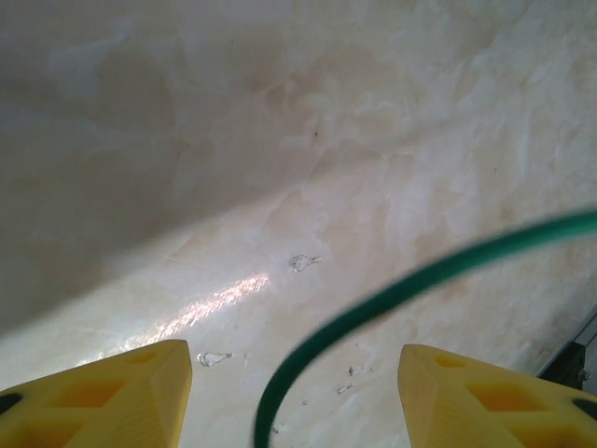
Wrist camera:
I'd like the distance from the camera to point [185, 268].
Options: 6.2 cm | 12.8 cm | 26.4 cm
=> 12.8 cm
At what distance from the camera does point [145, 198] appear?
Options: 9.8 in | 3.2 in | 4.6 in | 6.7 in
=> 4.6 in
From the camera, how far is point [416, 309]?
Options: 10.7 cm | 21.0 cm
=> 21.0 cm
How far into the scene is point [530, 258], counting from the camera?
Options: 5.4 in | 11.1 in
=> 11.1 in
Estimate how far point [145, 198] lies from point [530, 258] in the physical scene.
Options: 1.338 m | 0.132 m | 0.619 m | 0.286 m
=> 0.286 m
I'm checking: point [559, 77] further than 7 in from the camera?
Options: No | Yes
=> Yes
